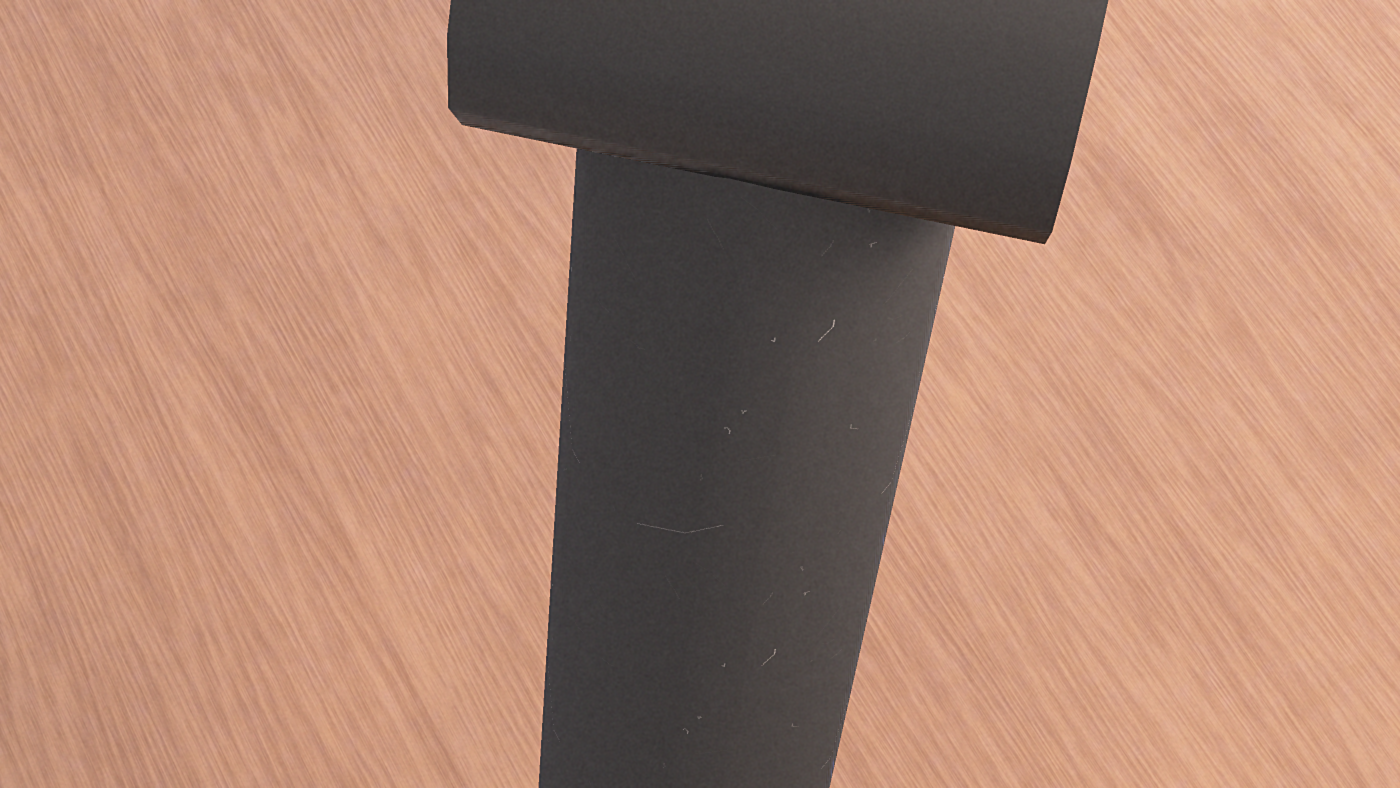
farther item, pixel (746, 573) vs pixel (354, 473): Pixel (354, 473)
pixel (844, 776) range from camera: 1.3m
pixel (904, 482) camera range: 1.4m
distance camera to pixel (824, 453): 0.7m
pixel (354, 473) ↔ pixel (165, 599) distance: 0.1m
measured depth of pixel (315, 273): 1.5m
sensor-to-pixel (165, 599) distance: 1.4m
